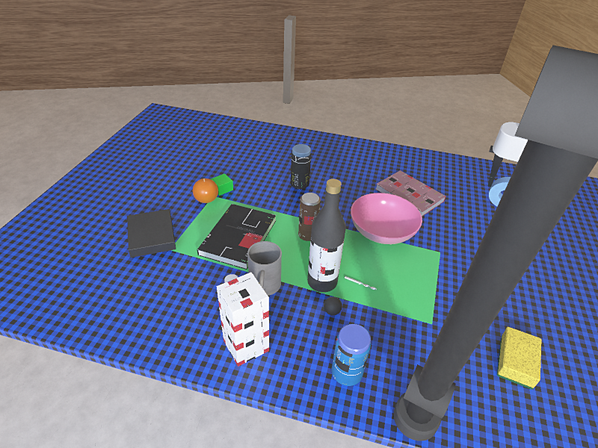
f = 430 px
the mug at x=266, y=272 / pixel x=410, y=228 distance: 45.9 centimetres.
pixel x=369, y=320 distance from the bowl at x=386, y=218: 37.2 centimetres.
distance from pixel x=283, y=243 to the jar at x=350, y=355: 44.5 centimetres.
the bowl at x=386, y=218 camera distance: 125.6 centimetres.
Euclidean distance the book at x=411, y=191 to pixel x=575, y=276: 49.3 centimetres.
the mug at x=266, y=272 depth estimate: 97.4 centimetres.
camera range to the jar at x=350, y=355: 79.1 centimetres.
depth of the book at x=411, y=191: 133.7 centimetres.
